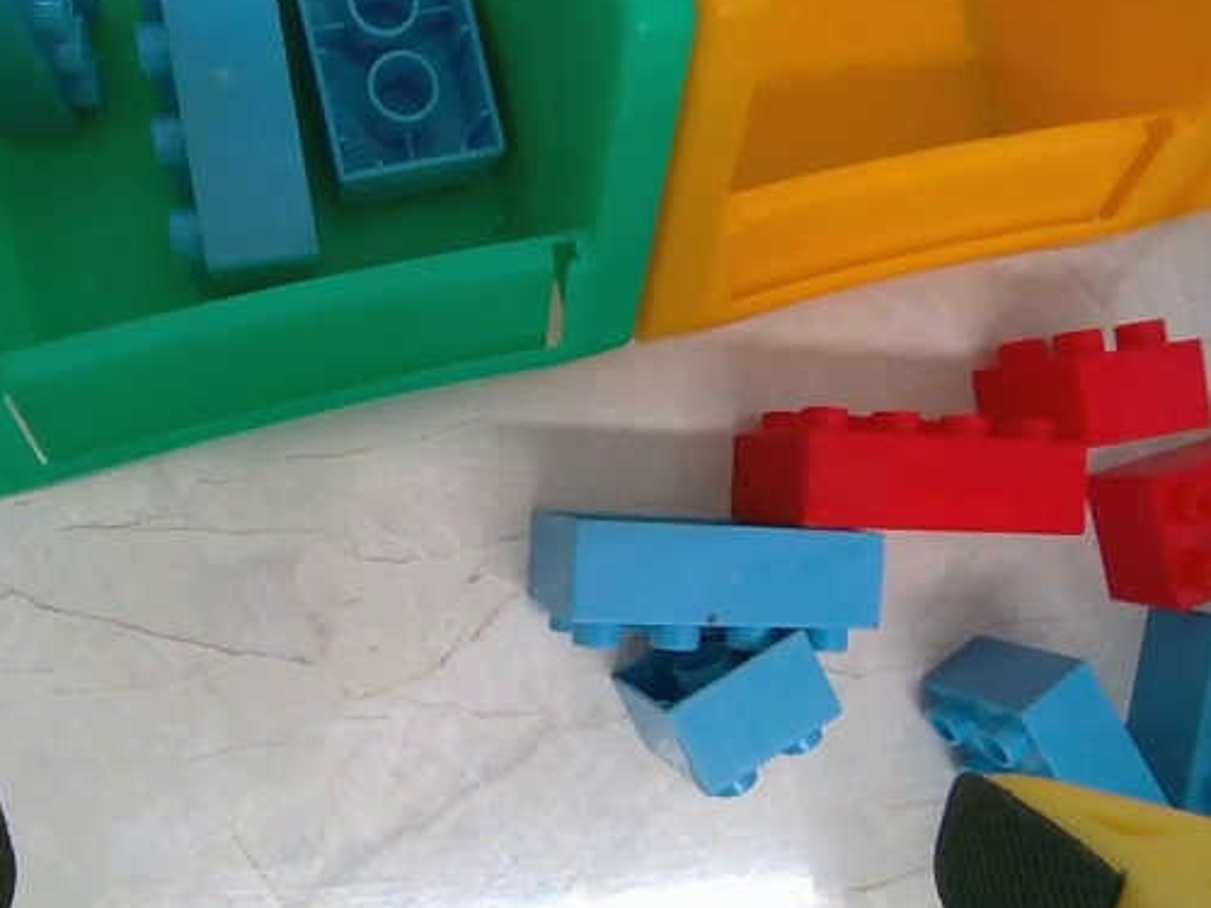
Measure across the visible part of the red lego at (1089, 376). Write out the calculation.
Real span ≈ 2.4 cm
Edges: (1083, 330), (1099, 443)
Span in pixels = √((1099 − 1083)² + (443 − 330)²) = 114 px
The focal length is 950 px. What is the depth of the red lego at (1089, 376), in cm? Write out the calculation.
Distance from the camera = focal length × real span / span in pixels = 950 × 2.4 / 114 = 20.0 cm
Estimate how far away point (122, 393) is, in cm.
14.8
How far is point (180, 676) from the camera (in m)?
0.190
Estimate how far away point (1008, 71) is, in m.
0.214
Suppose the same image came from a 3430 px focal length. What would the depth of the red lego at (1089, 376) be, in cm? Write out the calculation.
Distance from the camera = focal length × real span / span in pixels = 3430 × 2.4 / 114 = 72.2 cm
